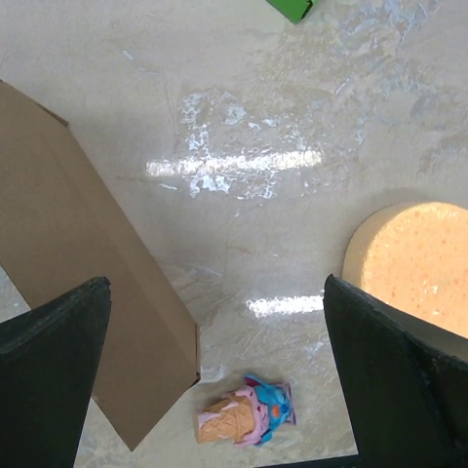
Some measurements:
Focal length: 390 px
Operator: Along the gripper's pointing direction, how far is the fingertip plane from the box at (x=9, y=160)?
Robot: Still 5.7 cm.
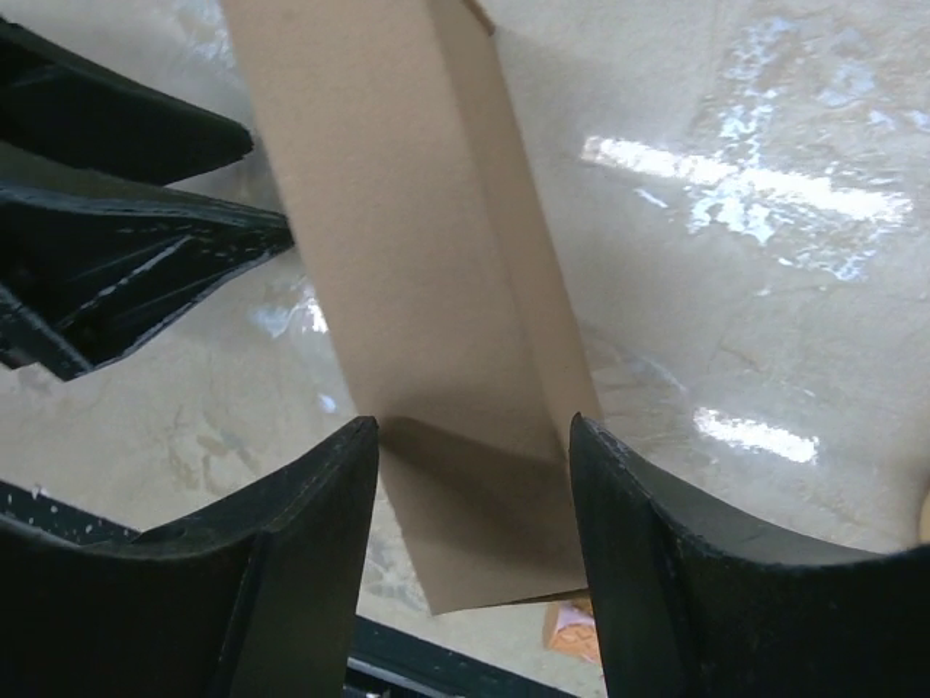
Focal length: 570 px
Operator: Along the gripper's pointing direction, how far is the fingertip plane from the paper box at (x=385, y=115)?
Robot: Still 5.4 cm.
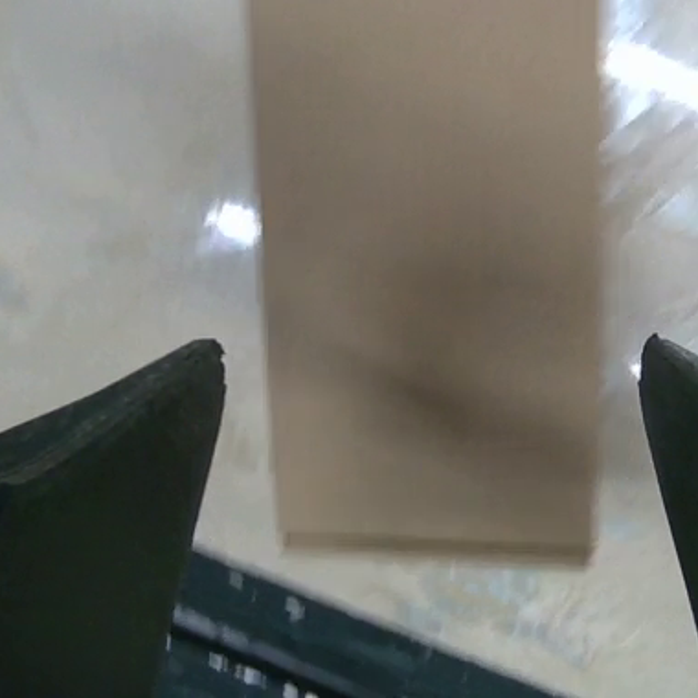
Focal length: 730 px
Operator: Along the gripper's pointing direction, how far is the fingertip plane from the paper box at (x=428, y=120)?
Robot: Still 6.3 cm.
